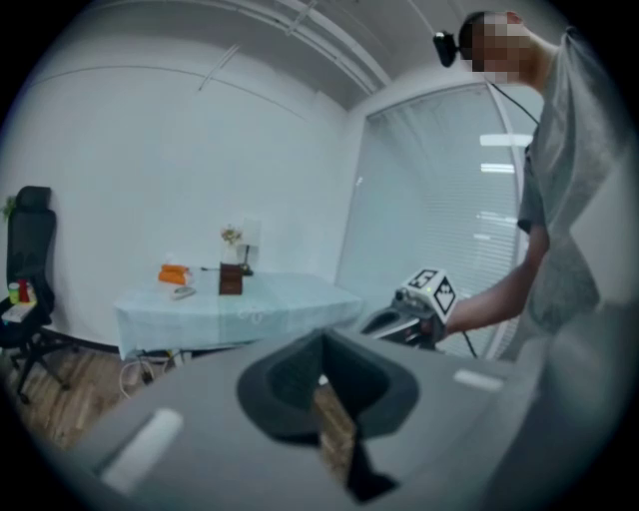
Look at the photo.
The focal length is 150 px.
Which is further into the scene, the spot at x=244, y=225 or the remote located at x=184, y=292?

the spot at x=244, y=225

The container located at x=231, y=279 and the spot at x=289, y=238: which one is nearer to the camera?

the container located at x=231, y=279

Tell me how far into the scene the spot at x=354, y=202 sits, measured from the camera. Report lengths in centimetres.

about 113.8 cm

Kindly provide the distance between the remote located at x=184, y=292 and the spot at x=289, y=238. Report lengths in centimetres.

about 83.7 cm

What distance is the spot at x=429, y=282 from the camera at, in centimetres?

about 21.6 cm

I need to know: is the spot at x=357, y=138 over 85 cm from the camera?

yep

